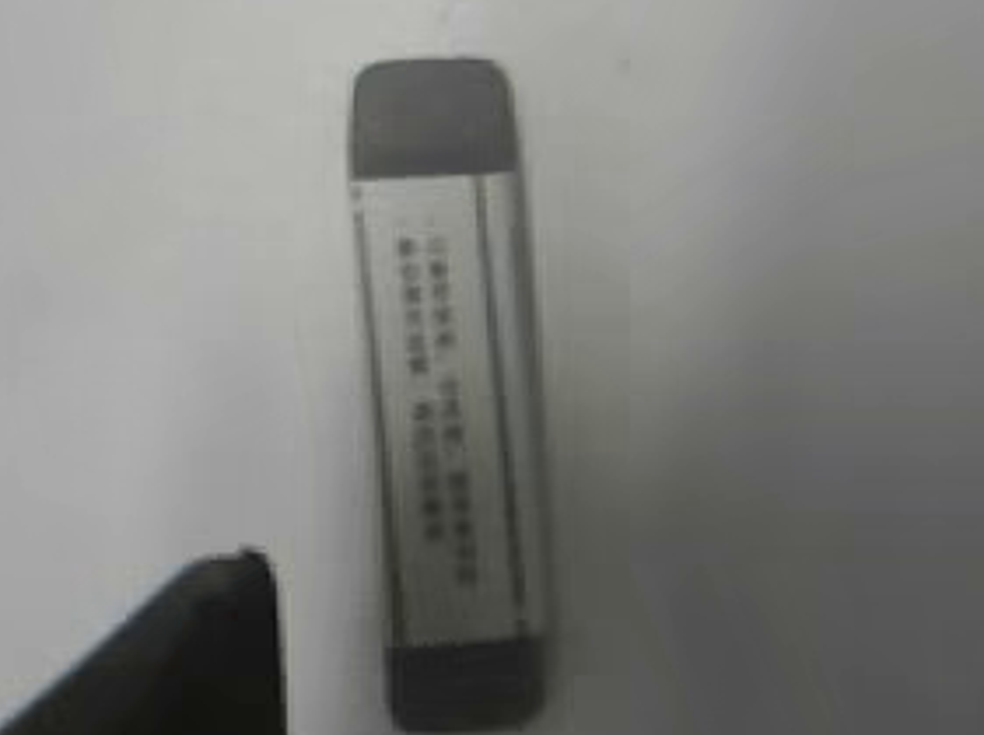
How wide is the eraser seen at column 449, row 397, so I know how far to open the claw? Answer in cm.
1.7 centimeters
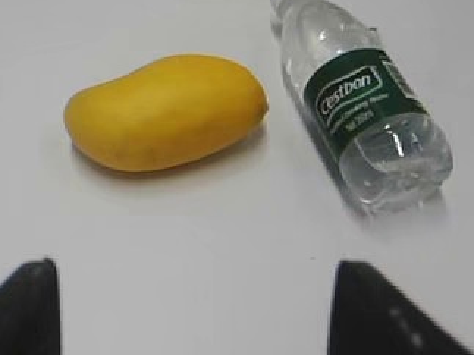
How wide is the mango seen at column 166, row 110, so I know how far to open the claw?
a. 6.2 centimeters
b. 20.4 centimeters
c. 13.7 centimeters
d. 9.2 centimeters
a.
